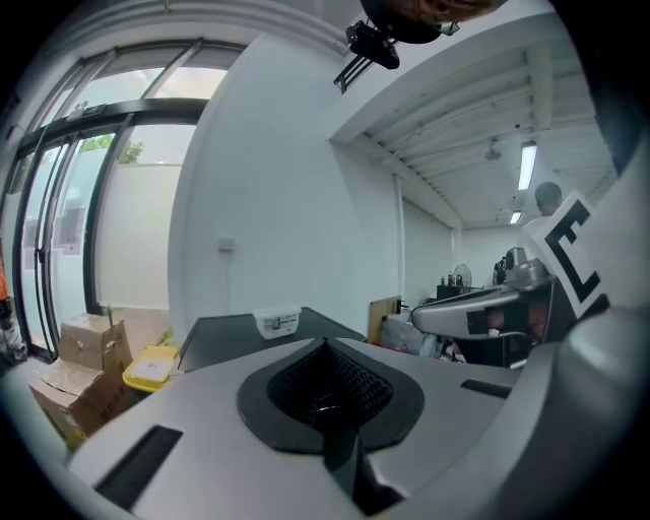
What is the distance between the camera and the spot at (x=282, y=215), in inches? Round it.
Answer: Looks like 44 inches.
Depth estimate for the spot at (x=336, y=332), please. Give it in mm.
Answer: It's roughly 564 millimeters from the lens.
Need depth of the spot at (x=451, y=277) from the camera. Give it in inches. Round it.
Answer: Around 91 inches.
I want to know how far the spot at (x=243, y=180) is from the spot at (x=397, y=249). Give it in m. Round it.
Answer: Looks like 1.91 meters.
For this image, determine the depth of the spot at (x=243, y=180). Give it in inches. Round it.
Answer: About 38 inches.
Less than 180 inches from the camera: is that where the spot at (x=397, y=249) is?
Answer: Yes.
